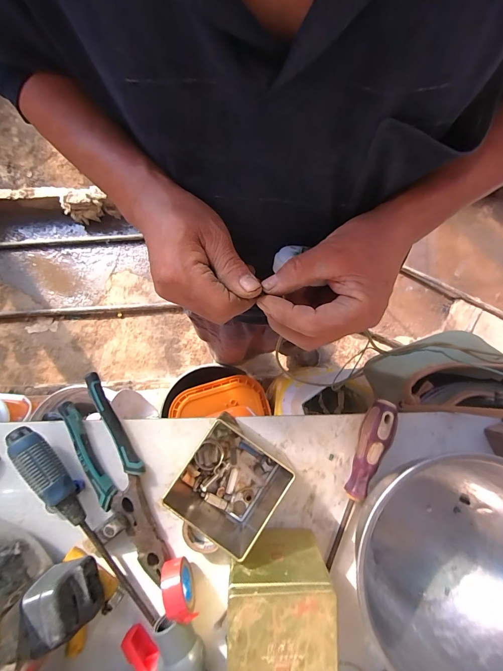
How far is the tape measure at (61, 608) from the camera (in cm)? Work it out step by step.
Opposite edges: (18, 643), (98, 569)
True size parallel to the image plane ≈ 9.5 cm
Apparent size = √((98 - 18)² + (643 - 569)²) = 109 px
Focal length ≈ 310 px
Distance = focal length × true size / apparent size = 310 × 9.5 / 109 = 27.0 cm
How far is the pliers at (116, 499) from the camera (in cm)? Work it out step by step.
Opposite edges: (70, 402), (159, 586)
True size parallel to the image plane ≈ 21.3 cm
Apparent size = √((159 - 70)² + (586 - 402)²) = 204 px
Distance = focal length × true size / apparent size = 310 × 21.3 / 204 = 32.4 cm
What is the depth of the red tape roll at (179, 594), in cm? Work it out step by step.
Opposite edges: (174, 558), (183, 623)
True size parallel to the image plane ≈ 6.5 cm
Apparent size = √((183 - 174)² + (623 - 558)²) = 66 px
Distance = focal length × true size / apparent size = 310 × 6.5 / 66 = 30.5 cm
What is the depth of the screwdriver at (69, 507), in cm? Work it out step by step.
Opposite edges: (10, 433), (158, 618)
True size parallel to the image plane ≈ 23.9 cm
Apparent size = √((158 - 10)² + (618 - 433)²) = 237 px
Distance = focal length × true size / apparent size = 310 × 23.9 / 237 = 31.3 cm
